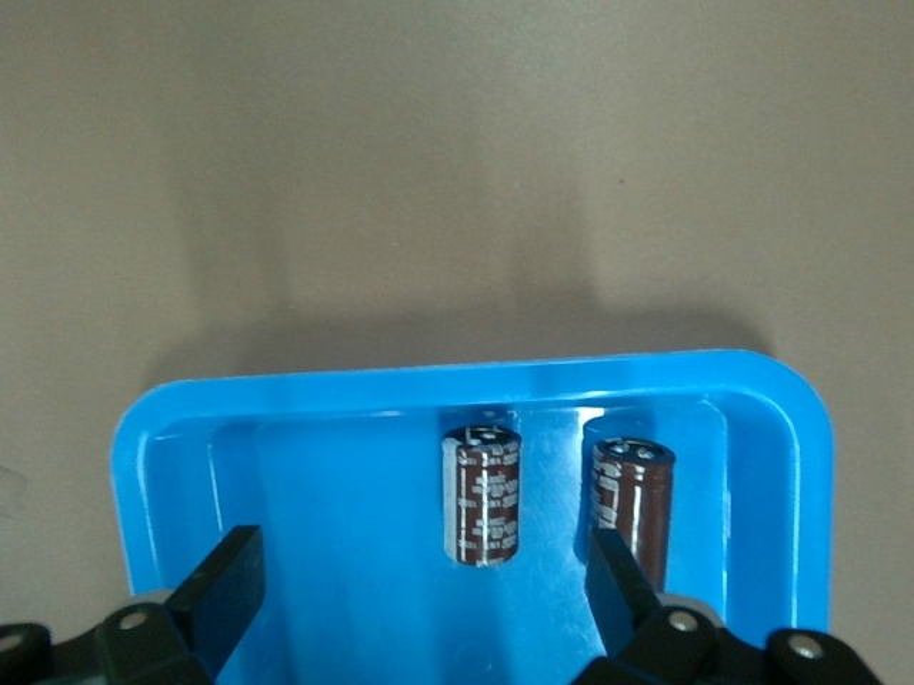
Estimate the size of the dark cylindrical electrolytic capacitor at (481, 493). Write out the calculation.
Physical size ≈ 5.1 cm
Edges: (481, 427), (481, 565)
Size in the image = 565 - 427 = 138 px
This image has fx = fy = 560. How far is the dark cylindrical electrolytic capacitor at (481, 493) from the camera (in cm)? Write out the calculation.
Depth = focal length * physical size / size in the image = 560 * 5.1 / 138 = 20.7 cm
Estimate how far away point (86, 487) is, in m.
0.249
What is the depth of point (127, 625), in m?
0.102
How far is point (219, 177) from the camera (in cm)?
22.1
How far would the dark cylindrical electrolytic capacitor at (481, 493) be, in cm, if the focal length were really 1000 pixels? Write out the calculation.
Depth = focal length * physical size / size in the image = 1000 * 5.1 / 138 = 37.0 cm
